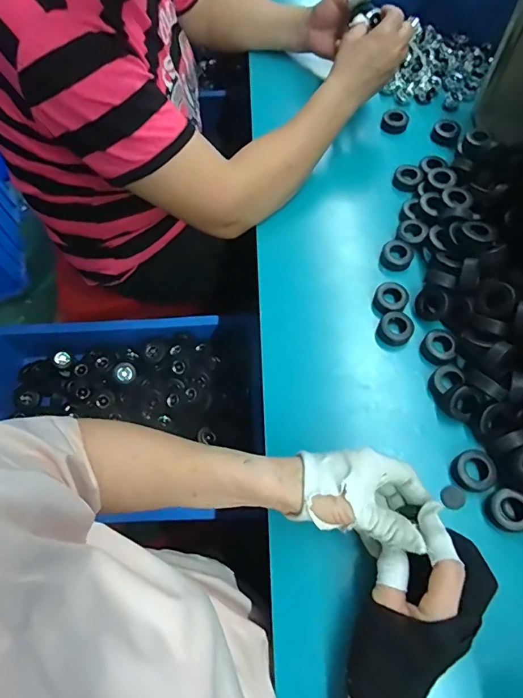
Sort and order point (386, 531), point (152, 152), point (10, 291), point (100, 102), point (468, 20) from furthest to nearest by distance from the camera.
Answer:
point (10, 291), point (468, 20), point (152, 152), point (100, 102), point (386, 531)

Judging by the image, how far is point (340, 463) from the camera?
35.2cm

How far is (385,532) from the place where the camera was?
13.26 inches

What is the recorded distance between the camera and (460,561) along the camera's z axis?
0.325 metres

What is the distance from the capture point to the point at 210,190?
495 millimetres

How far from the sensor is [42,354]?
77.2 cm

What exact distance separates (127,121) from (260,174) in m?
0.153

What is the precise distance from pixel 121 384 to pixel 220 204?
34.8cm

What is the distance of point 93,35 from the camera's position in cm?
39.0

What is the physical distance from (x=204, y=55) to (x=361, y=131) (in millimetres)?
583

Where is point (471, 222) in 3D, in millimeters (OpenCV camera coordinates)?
(233, -141, 486)

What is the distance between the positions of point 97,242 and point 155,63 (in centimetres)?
27.7

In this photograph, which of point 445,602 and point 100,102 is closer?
point 445,602

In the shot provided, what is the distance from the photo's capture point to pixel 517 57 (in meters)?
0.556

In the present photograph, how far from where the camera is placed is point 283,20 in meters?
0.655

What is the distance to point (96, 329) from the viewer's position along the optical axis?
0.721 m

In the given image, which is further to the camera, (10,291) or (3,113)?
(10,291)

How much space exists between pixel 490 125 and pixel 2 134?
0.633m

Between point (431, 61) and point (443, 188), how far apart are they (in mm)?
279

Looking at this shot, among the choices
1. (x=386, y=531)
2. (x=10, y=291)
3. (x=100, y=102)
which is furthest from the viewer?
(x=10, y=291)

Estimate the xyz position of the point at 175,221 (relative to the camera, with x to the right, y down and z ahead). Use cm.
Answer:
(-13.8, -20.4, 69.9)

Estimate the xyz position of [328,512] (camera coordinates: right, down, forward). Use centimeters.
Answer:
(5.2, 12.7, 34.0)
